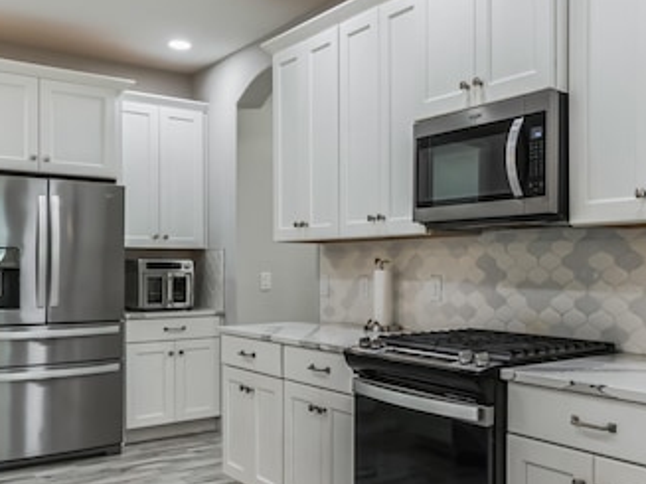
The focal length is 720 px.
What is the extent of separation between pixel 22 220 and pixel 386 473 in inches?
121

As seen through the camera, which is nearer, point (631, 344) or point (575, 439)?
point (575, 439)

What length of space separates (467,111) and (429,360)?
0.93 metres

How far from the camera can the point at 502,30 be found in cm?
252

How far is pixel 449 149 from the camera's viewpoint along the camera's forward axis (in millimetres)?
2725

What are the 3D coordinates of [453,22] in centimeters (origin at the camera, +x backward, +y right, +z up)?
(-274, 50, 84)

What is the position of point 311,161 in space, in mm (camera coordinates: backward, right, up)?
(-3746, -47, 409)

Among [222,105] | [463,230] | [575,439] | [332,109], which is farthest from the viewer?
[222,105]

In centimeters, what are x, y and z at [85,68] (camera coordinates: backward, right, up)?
(-577, -171, 128)

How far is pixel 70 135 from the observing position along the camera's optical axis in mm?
5042

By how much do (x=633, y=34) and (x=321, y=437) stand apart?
2.04 m

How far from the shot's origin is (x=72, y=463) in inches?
191

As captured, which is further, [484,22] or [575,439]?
[484,22]

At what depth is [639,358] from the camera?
2.31 metres

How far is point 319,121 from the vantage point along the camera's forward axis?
3685 mm

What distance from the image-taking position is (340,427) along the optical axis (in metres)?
3.01

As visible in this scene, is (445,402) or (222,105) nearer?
(445,402)

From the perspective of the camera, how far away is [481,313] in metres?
3.10

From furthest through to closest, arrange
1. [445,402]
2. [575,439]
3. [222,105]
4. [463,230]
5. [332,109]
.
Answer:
[222,105]
[332,109]
[463,230]
[445,402]
[575,439]

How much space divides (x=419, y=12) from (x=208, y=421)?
12.1 ft

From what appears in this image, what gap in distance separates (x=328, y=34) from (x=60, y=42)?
259 cm

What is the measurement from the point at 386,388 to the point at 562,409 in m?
0.75

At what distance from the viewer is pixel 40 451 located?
15.6 ft
